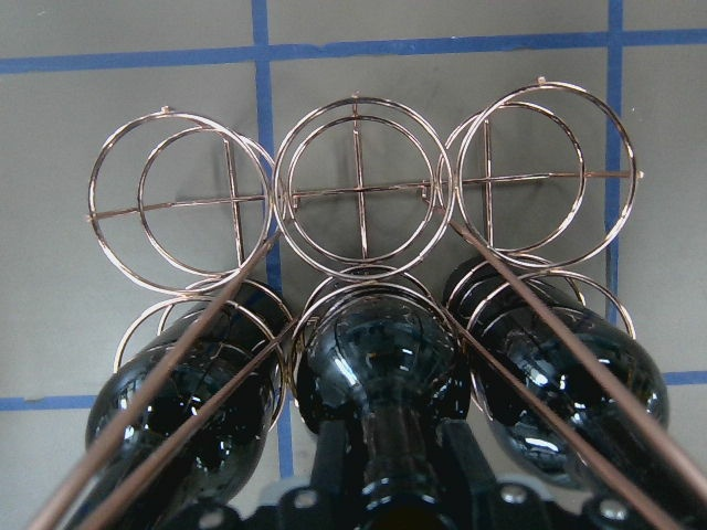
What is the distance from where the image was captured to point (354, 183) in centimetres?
35.0

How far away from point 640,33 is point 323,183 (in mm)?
234

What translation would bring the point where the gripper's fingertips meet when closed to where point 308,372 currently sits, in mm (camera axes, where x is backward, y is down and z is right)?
(-51, -14, -32)

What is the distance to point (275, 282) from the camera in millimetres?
359

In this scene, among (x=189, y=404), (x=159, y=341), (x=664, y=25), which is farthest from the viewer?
(x=664, y=25)

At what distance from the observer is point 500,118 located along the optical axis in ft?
1.133

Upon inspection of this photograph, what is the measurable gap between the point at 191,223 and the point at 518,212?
0.227 meters

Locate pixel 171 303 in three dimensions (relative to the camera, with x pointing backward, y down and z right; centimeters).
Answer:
(-33.1, 2.7, -12.2)

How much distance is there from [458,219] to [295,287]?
12.4 centimetres

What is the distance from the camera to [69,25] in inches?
13.24

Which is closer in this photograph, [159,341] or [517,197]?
[159,341]

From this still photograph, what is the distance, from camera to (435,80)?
0.341 metres

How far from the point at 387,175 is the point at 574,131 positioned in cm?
13.1

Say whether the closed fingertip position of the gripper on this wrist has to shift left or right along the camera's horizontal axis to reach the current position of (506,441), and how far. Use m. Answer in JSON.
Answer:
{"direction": "right", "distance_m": 0.052}

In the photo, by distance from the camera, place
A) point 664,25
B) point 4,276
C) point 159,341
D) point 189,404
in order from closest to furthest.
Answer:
point 189,404 → point 159,341 → point 664,25 → point 4,276

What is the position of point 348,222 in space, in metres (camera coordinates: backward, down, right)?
(-0.354, -0.027, -0.008)

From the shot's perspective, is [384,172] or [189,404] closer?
[189,404]

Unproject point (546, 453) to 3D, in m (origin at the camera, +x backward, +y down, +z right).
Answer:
(-0.199, 0.075, 0.073)

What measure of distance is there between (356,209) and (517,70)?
14.2 centimetres

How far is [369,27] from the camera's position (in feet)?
1.104

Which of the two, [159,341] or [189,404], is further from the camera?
[159,341]

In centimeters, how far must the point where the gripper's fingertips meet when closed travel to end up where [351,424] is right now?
1.6

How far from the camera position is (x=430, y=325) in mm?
216

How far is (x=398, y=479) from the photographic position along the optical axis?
0.121m

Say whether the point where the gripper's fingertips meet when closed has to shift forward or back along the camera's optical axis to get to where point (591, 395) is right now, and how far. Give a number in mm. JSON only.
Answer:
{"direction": "forward", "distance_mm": 21}

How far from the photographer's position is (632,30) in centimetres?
33.7

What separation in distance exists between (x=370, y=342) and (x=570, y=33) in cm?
26.5
